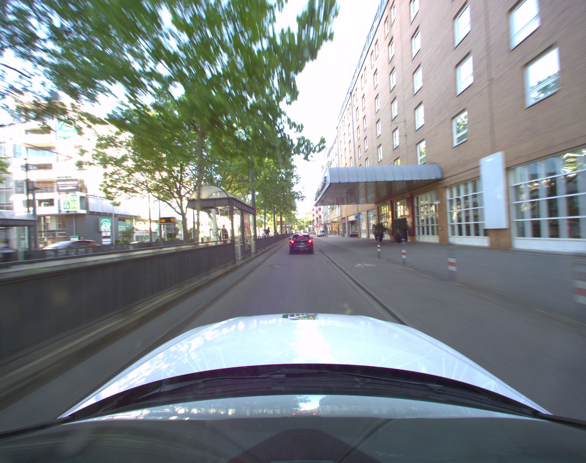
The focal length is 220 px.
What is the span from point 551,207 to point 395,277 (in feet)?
24.9

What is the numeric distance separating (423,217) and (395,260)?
1029cm

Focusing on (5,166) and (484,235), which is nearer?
(484,235)

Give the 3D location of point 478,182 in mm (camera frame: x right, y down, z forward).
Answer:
(9748, -2505, 11757)

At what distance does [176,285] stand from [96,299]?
70.4 inches

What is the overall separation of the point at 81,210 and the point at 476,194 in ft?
184

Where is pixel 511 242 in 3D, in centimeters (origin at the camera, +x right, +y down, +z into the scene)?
(984, 54, 1007)

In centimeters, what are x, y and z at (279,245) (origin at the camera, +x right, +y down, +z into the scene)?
(-200, 168, 2484)

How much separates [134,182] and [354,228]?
34.2 metres

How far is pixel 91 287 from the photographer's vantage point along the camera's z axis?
2.70 m

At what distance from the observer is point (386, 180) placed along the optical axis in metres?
14.2

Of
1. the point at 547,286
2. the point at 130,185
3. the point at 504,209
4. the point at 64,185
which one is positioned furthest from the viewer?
the point at 64,185

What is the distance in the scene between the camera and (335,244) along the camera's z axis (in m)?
23.0

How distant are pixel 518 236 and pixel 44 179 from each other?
205ft

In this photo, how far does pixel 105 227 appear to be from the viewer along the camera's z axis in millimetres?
36802

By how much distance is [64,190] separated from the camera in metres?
38.2

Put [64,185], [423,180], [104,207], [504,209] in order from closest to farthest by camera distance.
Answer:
[504,209], [423,180], [64,185], [104,207]

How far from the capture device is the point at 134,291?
3413 mm

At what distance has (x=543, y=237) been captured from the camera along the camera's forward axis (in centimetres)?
1013

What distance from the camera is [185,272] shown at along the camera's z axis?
4.89m

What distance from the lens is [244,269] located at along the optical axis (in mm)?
8763

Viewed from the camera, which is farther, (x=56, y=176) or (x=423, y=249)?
(x=56, y=176)
